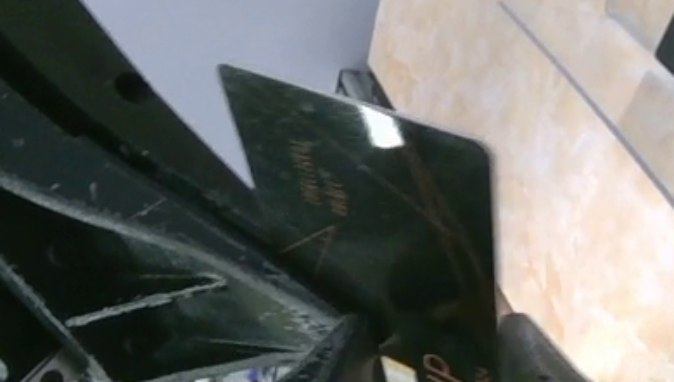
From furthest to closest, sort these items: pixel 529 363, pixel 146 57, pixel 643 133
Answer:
pixel 146 57 > pixel 643 133 > pixel 529 363

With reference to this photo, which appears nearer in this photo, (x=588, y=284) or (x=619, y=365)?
(x=619, y=365)

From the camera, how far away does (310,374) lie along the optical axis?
10.8 centimetres

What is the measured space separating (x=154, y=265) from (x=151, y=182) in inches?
0.87

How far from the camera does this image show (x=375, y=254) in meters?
0.138

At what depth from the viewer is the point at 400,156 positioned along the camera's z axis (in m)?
0.117

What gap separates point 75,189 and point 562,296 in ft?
0.986

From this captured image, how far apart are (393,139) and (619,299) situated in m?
0.275

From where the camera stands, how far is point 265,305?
163 mm

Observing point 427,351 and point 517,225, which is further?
point 517,225

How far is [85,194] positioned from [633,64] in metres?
0.270

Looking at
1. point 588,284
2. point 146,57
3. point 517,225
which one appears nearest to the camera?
point 588,284

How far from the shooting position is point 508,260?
1.504 feet

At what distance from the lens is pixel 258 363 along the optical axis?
176 mm

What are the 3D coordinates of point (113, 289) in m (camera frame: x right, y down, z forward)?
(-0.053, 0.024, 0.189)

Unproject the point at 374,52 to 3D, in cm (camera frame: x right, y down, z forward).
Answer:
(3.7, -12.8, 70.8)

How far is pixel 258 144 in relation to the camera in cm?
13.8

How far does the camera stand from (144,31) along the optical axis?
0.735 m

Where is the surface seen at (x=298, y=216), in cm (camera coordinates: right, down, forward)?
(-0.7, 0.5, 14.7)

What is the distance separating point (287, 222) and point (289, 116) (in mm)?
30

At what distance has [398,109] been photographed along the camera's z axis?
64.8cm

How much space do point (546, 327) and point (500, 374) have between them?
304mm

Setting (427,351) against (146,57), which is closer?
(427,351)
